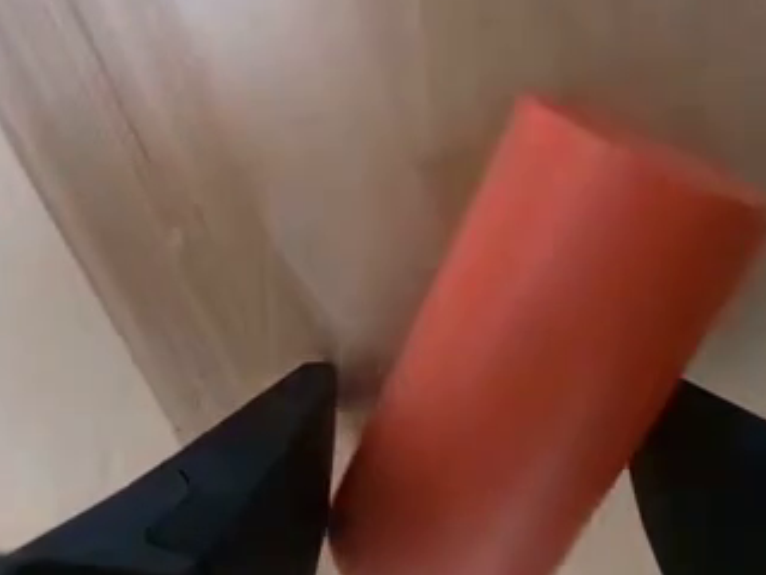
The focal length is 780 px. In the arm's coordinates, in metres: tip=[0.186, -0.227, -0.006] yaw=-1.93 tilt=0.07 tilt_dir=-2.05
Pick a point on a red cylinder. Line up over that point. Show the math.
Red cylinder: pixel (544, 365)
Going straight down, the gripper lands at: (477, 410)
Gap right in the picture ≈ 0.002 m
Gap up in the picture ≈ 0.021 m
Picture right, in the arm's axes = (cos(yaw), sin(yaw)) = (cos(-1.93), sin(-1.93)) = (-0.352, -0.936)
Picture up, in the arm's axes = (-sin(yaw), cos(yaw)) = (0.936, -0.352)
Move = gap right × picture right + gap up × picture up = 0.002 × (-0.352, -0.936) + 0.021 × (0.936, -0.352) = (0.019, -0.009) m
Target = tip + move = (0.186, -0.227) + (0.019, -0.009) = (0.205, -0.236) m
Length of the move = √(0.019² + (-0.009)²) = 0.021 m
Lined up to begin with (within 0.02 m)? 0.021 ≥ 0.02, so no
